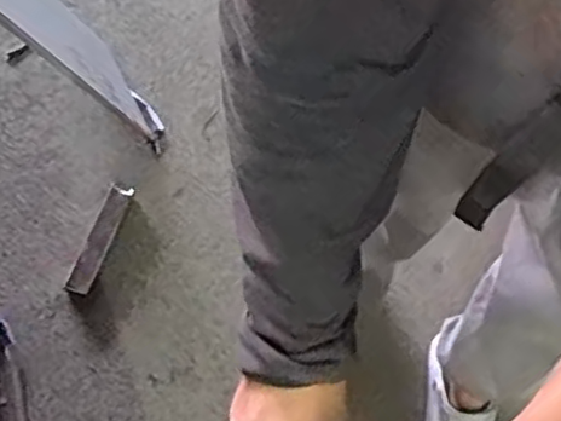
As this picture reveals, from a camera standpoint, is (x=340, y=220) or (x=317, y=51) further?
(x=340, y=220)

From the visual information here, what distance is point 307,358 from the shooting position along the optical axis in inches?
17.56

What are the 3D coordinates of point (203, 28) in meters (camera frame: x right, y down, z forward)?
(-0.138, -0.328, 1.335)

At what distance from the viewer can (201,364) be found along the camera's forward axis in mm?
1138

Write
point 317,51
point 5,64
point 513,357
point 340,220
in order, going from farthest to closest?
1. point 5,64
2. point 513,357
3. point 340,220
4. point 317,51

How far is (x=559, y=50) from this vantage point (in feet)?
1.380

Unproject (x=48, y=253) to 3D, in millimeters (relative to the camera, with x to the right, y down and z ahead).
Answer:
(-369, 68, 1179)

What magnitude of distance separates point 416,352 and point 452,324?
0.262ft

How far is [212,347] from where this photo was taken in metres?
1.146

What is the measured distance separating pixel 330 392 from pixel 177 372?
71.2cm

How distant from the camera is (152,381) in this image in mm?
1125

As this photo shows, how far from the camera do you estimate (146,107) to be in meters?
1.273

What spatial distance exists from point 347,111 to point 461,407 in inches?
32.98

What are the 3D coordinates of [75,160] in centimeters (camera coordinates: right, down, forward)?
(-34.3, -8.4, 123.8)

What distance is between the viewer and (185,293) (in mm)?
1175

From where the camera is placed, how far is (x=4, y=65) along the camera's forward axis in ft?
4.205

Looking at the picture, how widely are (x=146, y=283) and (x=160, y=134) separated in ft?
0.847

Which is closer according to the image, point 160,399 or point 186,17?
point 160,399

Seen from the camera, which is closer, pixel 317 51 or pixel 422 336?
pixel 317 51

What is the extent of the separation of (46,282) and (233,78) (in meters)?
0.888

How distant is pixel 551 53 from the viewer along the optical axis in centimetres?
42.6

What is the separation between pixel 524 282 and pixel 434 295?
0.345 meters

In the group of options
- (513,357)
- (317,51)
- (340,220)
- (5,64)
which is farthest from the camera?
(5,64)
